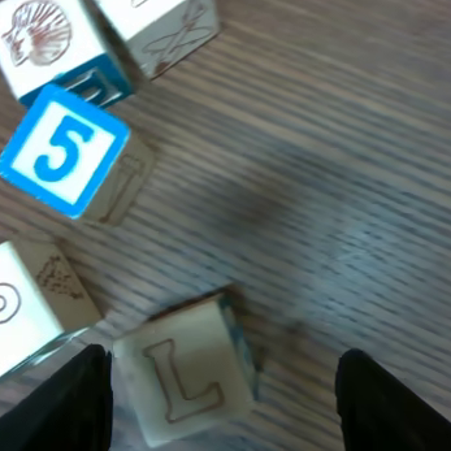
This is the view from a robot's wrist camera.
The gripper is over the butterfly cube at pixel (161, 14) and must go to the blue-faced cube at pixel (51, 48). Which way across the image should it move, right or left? left
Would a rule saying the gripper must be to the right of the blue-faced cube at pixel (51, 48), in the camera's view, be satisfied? yes
